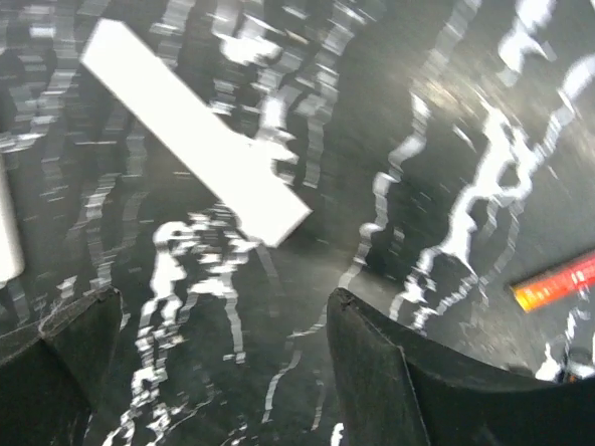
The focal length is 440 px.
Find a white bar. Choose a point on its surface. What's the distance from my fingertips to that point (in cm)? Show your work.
Where the fingertips would meet: at (219, 297), depth ≈ 14.9 cm
White bar: at (231, 168), depth ≈ 23.0 cm
Ahead = object depth - fingertip depth = 23.0 - 14.9 = 8.1 cm
Right of the fingertips ≈ 0.2 cm
Down from the fingertips ≈ -5.8 cm
Total distance = √(ahead² + right² + down²) = √(8.1² + 0.2² + (-5.8)²) = 10.0 cm
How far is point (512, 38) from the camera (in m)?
0.169
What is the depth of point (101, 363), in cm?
13.0
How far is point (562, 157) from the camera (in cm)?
17.0
